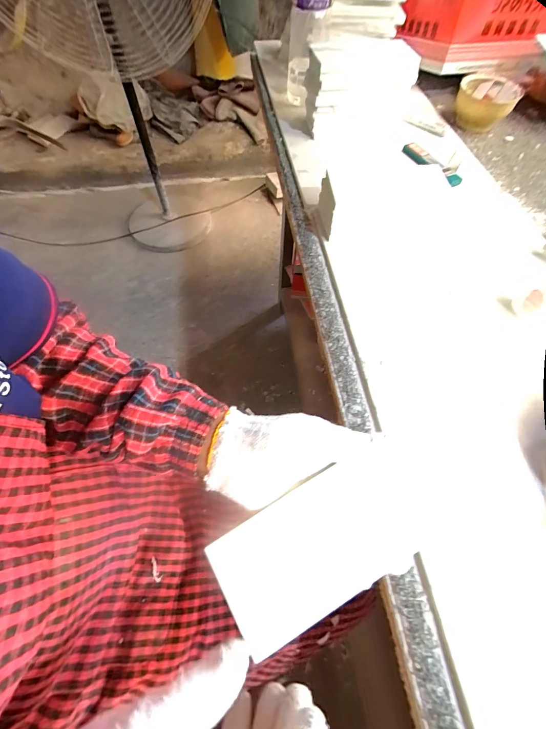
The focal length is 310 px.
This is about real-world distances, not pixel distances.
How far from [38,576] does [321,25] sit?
783mm

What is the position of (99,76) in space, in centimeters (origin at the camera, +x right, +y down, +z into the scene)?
(-96.8, -160.9, 172.3)

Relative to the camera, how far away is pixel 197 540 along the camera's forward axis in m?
0.351

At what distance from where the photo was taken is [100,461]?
295 mm

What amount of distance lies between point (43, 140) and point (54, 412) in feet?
8.462

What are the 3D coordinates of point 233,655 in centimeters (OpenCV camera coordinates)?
(-2.2, 16.5, 17.5)

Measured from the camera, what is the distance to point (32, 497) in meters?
0.192

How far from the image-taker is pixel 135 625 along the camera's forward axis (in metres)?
0.292

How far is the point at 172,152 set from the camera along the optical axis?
1.875 m

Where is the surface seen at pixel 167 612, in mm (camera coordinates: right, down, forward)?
(-104, 244, 304)

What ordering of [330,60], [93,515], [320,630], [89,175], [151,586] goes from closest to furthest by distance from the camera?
[93,515] < [151,586] < [320,630] < [330,60] < [89,175]

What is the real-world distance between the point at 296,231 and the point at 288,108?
0.328 meters

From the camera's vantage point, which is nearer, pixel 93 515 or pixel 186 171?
pixel 93 515

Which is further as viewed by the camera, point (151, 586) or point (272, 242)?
point (272, 242)

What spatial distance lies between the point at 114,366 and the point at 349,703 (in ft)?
3.598

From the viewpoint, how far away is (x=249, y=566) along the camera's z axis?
21.6 cm

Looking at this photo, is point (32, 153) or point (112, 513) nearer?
point (112, 513)

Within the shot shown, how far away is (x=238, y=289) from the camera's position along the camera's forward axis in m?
1.452

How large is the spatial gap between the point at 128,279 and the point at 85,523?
151.8 centimetres

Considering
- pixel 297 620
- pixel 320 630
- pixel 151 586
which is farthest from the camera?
pixel 320 630

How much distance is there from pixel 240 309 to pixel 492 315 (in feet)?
3.657

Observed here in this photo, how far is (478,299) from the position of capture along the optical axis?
0.365 metres

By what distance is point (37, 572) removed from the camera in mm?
181
